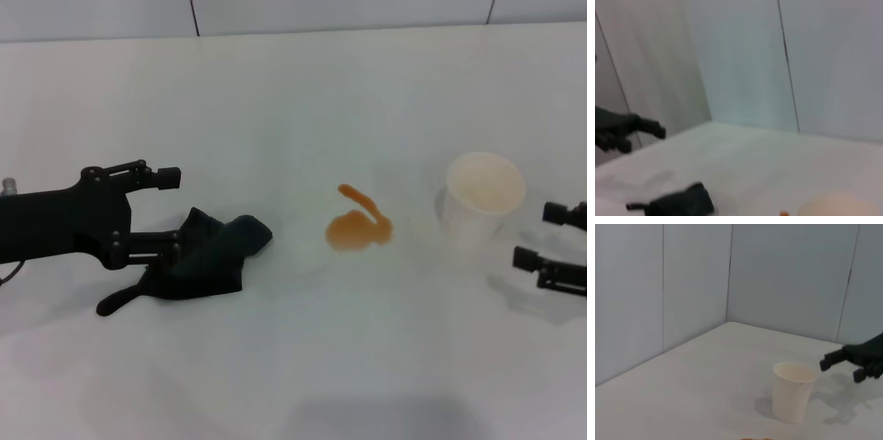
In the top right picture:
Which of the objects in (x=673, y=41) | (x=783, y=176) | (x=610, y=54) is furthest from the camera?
(x=610, y=54)

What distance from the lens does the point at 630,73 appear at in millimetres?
1711

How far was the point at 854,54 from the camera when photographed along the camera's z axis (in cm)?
51.6

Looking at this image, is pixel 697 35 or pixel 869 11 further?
pixel 697 35

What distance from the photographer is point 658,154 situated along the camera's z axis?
27.71 inches

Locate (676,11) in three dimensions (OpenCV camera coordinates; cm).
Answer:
(-28.0, -41.9, 118.6)

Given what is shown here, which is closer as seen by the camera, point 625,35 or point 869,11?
point 869,11

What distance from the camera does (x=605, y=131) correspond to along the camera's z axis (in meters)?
0.418

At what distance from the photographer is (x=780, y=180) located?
1.464 feet

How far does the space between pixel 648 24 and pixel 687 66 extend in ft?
1.142

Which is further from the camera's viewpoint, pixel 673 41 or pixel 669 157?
pixel 673 41

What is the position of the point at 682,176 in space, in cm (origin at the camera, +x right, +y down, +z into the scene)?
(-11.8, 13.5, 54.7)

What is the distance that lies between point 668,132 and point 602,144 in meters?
1.219

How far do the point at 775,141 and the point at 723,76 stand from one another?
0.312m

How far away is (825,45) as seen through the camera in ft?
1.823

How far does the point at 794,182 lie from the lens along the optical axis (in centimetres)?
43.3

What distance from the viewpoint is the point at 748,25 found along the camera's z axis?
2.289 feet

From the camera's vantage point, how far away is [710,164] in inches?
22.52

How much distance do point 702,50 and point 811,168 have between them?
56.5 centimetres

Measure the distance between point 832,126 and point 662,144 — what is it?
45.9 cm

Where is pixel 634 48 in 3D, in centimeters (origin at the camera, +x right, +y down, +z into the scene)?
(-61.3, -34.5, 156.8)

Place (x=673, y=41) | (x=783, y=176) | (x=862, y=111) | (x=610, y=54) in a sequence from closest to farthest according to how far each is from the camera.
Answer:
(x=783, y=176) → (x=862, y=111) → (x=673, y=41) → (x=610, y=54)

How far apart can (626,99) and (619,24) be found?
521mm
